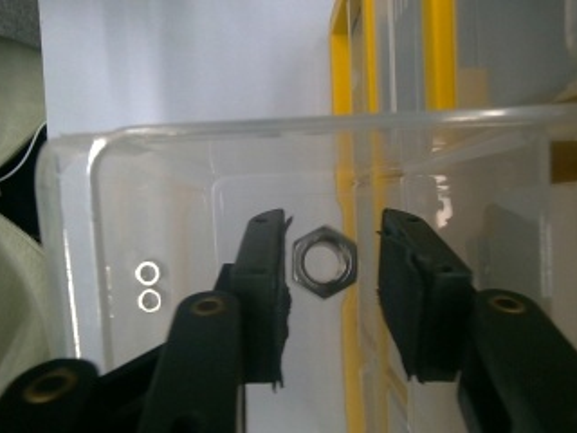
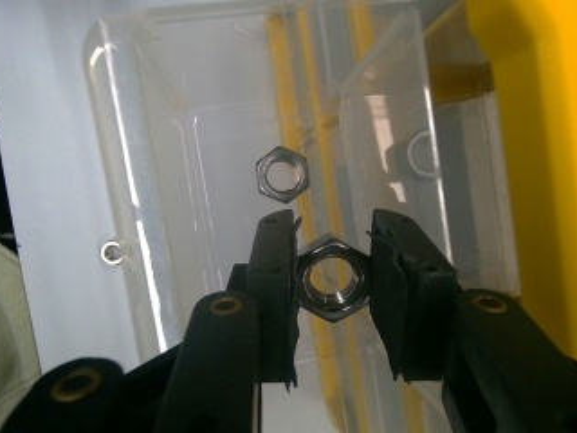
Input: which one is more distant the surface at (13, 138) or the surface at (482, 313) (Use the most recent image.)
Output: surface at (13, 138)
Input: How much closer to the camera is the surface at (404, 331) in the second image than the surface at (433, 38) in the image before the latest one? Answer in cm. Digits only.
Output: 6.0
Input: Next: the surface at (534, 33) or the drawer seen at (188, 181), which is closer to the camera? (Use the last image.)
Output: surface at (534, 33)
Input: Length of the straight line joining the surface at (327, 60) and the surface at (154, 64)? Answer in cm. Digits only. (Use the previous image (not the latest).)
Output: 15.1
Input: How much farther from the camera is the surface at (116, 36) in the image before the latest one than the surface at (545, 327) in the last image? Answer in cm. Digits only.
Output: 25.8
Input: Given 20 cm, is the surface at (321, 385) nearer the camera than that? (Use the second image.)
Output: No.
